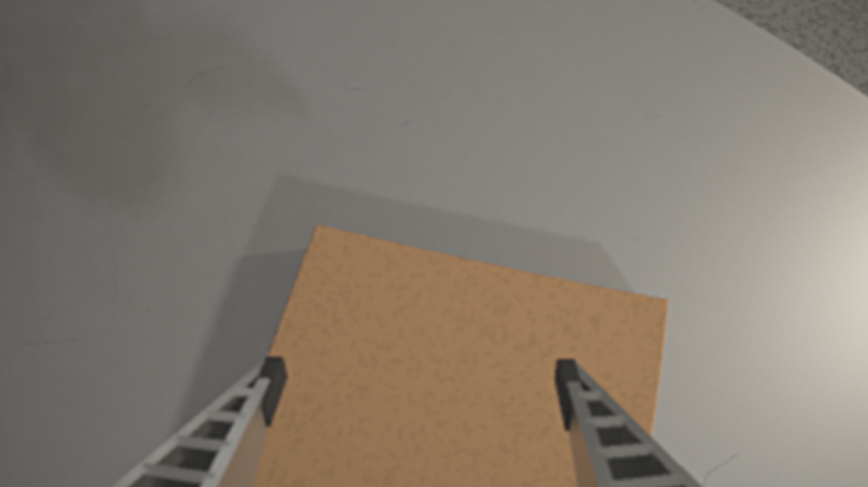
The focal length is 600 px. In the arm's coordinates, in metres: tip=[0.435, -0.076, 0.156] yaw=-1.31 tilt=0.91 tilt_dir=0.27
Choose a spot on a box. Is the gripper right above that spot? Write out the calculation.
Box: at (441, 400)
Spot straight below the gripper: (430, 410)
Gap right in the picture ~ 0.004 m
Gap up in the picture ~ 0.004 m
Picture right, in the arm's axes = (cos(yaw), sin(yaw)) = (cos(-1.31), sin(-1.31)) = (0.258, -0.966)
Picture up, in the arm's axes = (-sin(yaw), cos(yaw)) = (0.966, 0.258)
Move = gap right * picture right + gap up * picture up = 0.004 * (0.258, -0.966) + 0.004 * (0.966, 0.258) = (0.005, -0.003) m
New position = tip + move = (0.435, -0.076) + (0.005, -0.003) = (0.440, -0.079) m
Length of the move = sqrt(0.005**2 + (-0.003)**2) = 0.006 m
Lined up (within 0.02 m)? 0.006 < 0.02, so yes
